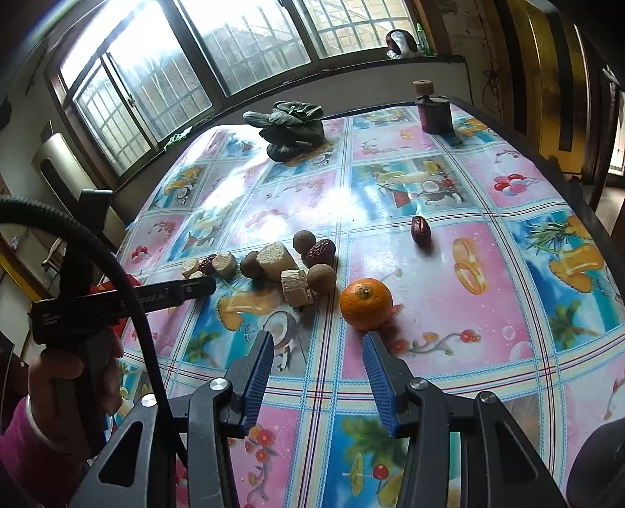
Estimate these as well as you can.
Operator: How far is the loose mandarin at (x=366, y=303) from where the picture was taken?
Robot: Approximately 142 mm.
Operator: Estimate depth: the spot at (x=274, y=112).
Robot: Approximately 400 mm.
Operator: What is the depth value of the spot at (x=290, y=228)?
Robot: Approximately 259 mm.
Operator: What's the distance between the loose mandarin at (x=366, y=303) and the spot at (x=274, y=112)?
Robot: Approximately 448 mm.
Operator: Determine whether the spot at (x=488, y=318) or the spot at (x=437, y=145) is closer to the camera.
Robot: The spot at (x=488, y=318).
